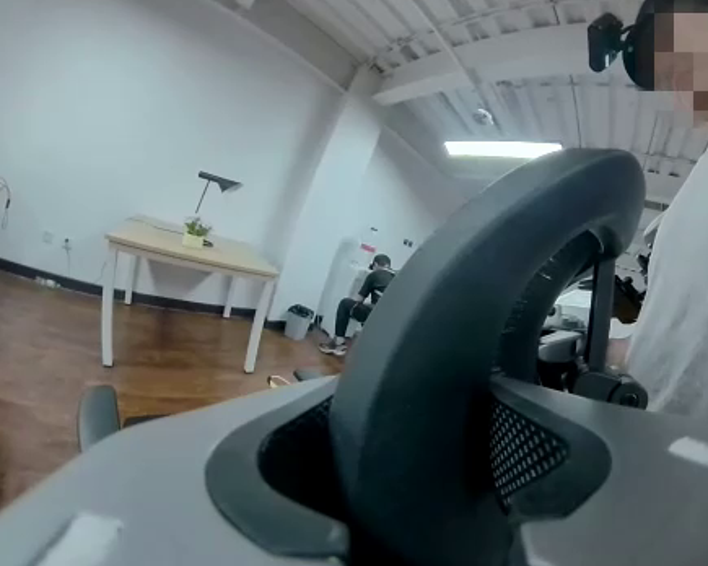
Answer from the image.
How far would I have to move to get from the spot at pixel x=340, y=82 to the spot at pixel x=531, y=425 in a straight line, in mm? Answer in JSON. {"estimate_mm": 2937}
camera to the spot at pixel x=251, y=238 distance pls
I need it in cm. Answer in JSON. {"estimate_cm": 229.7}
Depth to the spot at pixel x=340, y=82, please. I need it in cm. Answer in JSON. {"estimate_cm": 209.3}
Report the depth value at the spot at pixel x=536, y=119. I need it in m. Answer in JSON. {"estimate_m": 1.730}
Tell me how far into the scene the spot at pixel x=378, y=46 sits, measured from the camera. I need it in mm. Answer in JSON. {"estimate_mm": 1723}
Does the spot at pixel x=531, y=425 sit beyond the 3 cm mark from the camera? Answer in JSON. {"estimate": true}
